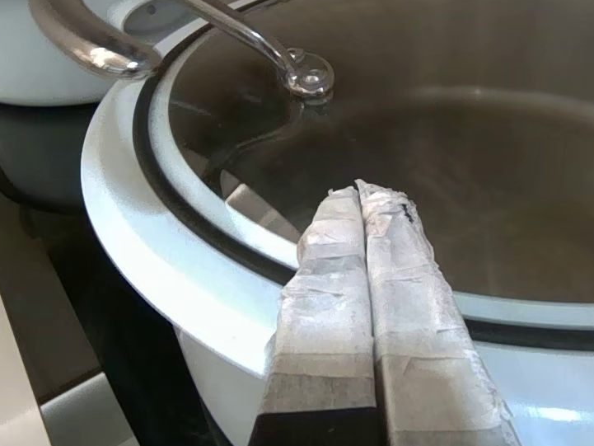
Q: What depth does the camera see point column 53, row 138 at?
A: 476mm.
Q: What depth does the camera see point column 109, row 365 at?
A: 276mm.
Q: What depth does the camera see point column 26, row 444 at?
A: 243mm.
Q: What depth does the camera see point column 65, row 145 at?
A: 464mm.
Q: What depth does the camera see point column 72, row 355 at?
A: 281mm.
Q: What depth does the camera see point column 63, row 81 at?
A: 490mm.
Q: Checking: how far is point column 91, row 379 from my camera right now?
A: 270mm.
